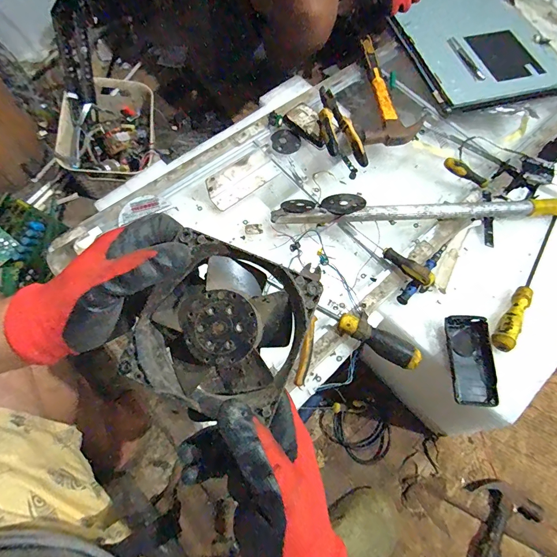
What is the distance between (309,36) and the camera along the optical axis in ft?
1.983

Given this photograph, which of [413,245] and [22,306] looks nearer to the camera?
[22,306]

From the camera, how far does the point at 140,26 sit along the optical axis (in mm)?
1078

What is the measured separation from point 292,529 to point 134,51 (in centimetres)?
135.7

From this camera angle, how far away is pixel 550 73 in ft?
2.146

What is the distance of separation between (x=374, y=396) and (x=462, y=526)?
0.899 ft

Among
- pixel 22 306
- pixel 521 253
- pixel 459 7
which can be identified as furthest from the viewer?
pixel 459 7

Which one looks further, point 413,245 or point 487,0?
point 487,0

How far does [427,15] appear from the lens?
726 mm

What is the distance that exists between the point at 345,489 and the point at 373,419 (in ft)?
0.455

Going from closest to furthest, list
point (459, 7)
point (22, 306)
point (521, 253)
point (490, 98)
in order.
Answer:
point (22, 306) < point (521, 253) < point (490, 98) < point (459, 7)

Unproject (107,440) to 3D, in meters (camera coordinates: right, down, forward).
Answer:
(-0.295, 0.278, 0.600)

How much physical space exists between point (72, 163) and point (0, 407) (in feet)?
1.944

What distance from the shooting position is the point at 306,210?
518mm

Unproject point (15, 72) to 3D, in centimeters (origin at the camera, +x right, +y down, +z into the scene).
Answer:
(-74.9, -59.1, 93.6)

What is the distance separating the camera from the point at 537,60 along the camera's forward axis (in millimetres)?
672

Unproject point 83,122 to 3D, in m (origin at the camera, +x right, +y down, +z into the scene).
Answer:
(-0.467, -0.378, 0.791)

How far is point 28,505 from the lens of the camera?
1.162ft

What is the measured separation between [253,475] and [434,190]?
588mm

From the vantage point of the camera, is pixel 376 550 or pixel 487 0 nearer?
pixel 376 550

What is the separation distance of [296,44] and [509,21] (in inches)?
21.86

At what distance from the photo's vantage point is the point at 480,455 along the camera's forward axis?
67.7cm

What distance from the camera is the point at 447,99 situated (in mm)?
636
